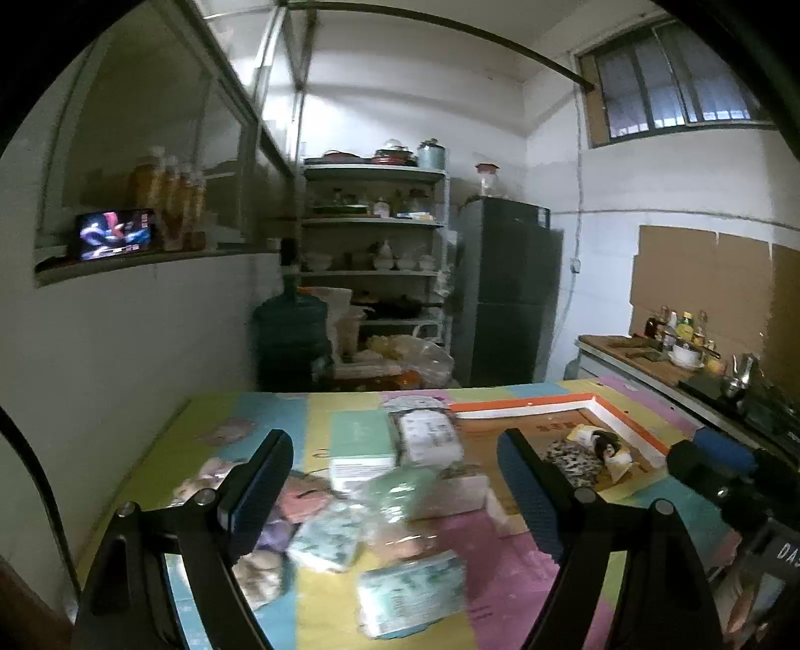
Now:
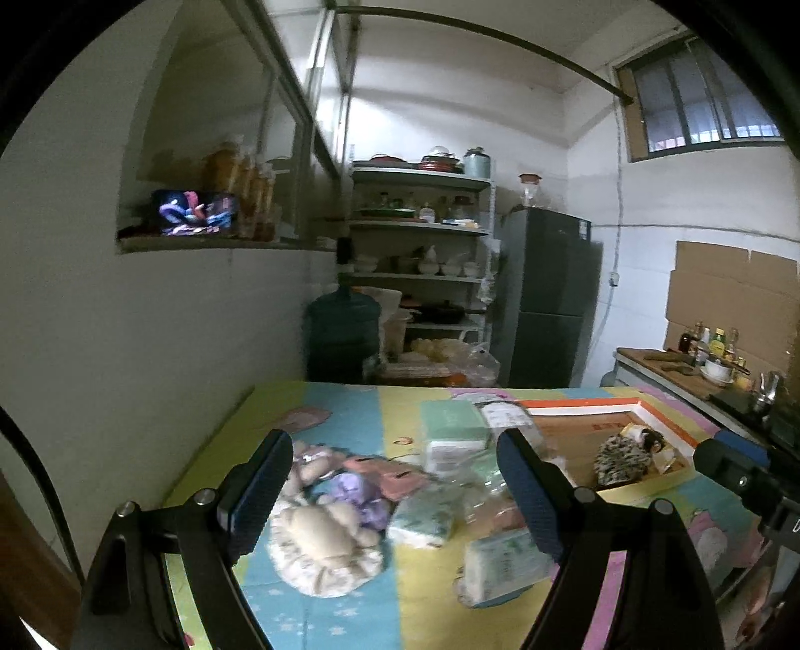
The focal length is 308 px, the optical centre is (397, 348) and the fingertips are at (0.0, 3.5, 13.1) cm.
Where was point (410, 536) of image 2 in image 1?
[310, 559]
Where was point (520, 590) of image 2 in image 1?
[425, 624]
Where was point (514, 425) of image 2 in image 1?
[432, 437]
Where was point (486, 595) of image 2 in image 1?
[382, 629]
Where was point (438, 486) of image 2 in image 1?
[344, 505]
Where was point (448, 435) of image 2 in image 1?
[354, 451]
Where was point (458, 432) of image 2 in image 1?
[365, 447]
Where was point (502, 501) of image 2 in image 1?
[401, 528]
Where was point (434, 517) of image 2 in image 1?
[333, 541]
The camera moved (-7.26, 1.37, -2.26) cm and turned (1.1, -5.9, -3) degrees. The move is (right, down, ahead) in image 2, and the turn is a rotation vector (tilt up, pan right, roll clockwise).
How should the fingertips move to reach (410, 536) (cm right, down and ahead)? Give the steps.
In image 1: (310, 559)
Lens distortion: too large to triangulate
Depth ≈ 23.0 cm
Right of the camera ≈ 1.2 cm
Down from the camera ≈ 16.3 cm
From the fingertips = (right, down, depth) − fingertips = (1.2, 16.3, 23.0) − (0.0, 3.5, 13.1) = (1.2, 12.8, 9.9) cm
Would closing now pinch that exact spot? no
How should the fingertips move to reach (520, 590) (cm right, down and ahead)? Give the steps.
In image 1: (425, 624)
Lens distortion: too large to triangulate
Depth ≈ 17.4 cm
Right of the camera ≈ 9.9 cm
Down from the camera ≈ 19.5 cm
From the fingertips = (right, down, depth) − fingertips = (9.9, 19.5, 17.4) − (0.0, 3.5, 13.1) = (9.9, 16.0, 4.3) cm
Would closing now pinch that exact spot? no
